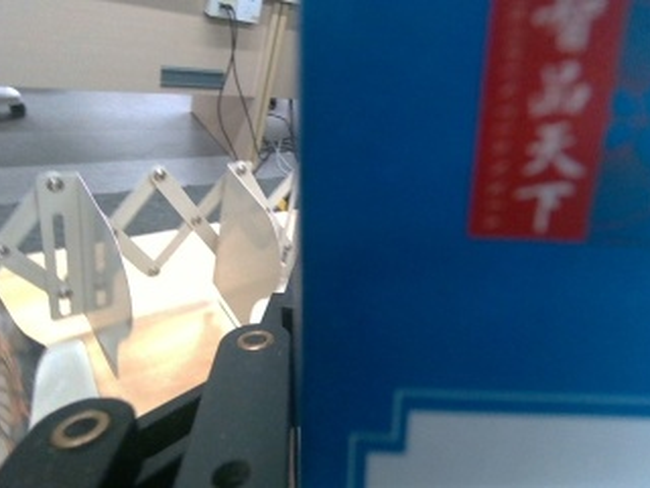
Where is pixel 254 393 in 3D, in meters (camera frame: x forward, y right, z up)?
(0.069, -0.011, -0.023)

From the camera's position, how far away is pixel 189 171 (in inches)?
70.87

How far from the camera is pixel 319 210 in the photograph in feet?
0.154

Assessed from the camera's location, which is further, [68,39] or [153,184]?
[68,39]

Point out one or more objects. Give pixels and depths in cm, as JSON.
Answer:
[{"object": "blue cover", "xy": [545, 306], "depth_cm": 4.6}]

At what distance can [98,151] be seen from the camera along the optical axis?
174.2 centimetres

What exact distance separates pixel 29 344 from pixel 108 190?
1.354m

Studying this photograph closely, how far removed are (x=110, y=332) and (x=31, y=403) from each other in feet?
0.252

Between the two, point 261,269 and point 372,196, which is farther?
point 261,269

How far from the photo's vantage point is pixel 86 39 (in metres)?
1.294

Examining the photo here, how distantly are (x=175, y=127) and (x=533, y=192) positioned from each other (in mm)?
2201

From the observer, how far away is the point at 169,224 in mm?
1497

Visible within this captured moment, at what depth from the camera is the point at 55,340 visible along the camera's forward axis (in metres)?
0.374

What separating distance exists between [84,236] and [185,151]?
1694mm

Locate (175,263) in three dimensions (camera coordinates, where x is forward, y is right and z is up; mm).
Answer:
(483, -158, -21)

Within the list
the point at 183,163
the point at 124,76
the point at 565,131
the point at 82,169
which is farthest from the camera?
the point at 183,163

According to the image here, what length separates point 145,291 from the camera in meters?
0.441

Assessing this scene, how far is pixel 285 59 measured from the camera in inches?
66.68
